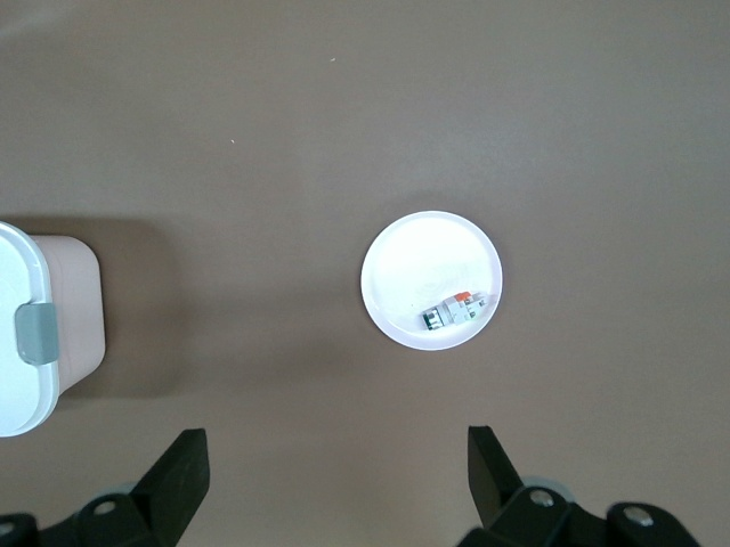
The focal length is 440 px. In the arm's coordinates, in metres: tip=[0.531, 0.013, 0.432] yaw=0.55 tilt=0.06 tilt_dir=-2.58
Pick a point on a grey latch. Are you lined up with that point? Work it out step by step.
Grey latch: pixel (37, 327)
Spot straight below the gripper: (375, 282)
Offset right in the picture: about -0.350 m
Offset up in the picture: about -0.025 m
Picture right, in the arm's axes = (cos(yaw), sin(yaw)) = (cos(0.55), sin(0.55)) = (0.853, 0.523)
Picture up, in the arm's axes = (-sin(yaw), cos(yaw)) = (-0.523, 0.853)
Move = offset right * picture right + offset up * picture up = -0.350 * (0.853, 0.523) + (-0.025) * (-0.523, 0.853) = (-0.285, -0.204) m
Goal = tip + move = (0.531, 0.013) + (-0.285, -0.204) = (0.246, -0.191) m
Length of the move = sqrt((-0.285)^2 + (-0.204)^2) = 0.350 m
Lined up (within 0.02 m)? 0.350 >= 0.02, so no
